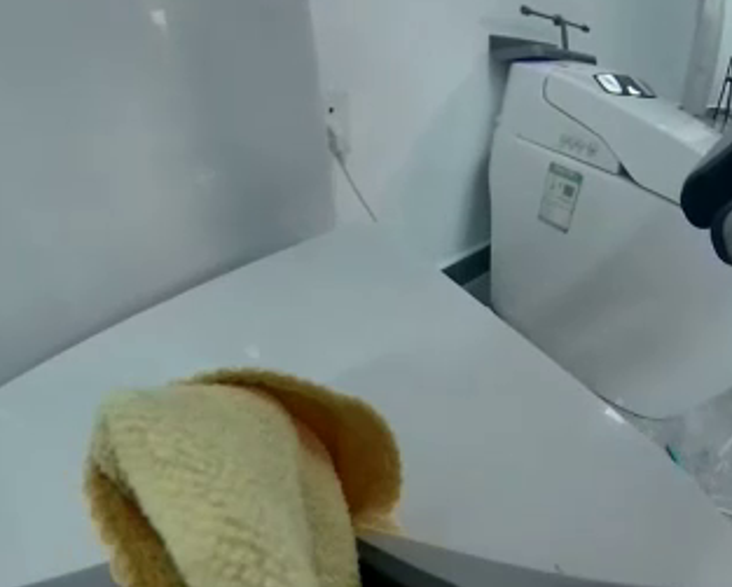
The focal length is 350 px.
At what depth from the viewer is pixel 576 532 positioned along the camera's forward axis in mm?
121

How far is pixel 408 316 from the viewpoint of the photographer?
0.201 m

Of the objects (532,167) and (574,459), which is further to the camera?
(532,167)

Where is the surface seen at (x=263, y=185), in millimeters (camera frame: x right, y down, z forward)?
(-70, -78, 242)

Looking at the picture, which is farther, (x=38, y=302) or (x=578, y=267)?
(x=578, y=267)

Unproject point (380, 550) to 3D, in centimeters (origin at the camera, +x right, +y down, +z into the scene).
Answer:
(0.6, 6.4, 7.5)

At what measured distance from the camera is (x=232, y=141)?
214 mm

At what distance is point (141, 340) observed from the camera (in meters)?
0.168

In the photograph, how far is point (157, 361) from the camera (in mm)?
161

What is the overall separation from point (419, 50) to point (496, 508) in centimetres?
62.9

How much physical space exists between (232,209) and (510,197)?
0.588 meters

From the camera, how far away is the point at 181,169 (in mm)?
199

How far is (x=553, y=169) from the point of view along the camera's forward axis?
1.871 feet

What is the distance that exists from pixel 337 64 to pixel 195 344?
1.495 feet

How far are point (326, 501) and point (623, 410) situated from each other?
0.795 m

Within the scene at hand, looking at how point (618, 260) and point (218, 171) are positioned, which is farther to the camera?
point (618, 260)

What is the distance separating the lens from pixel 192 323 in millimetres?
180
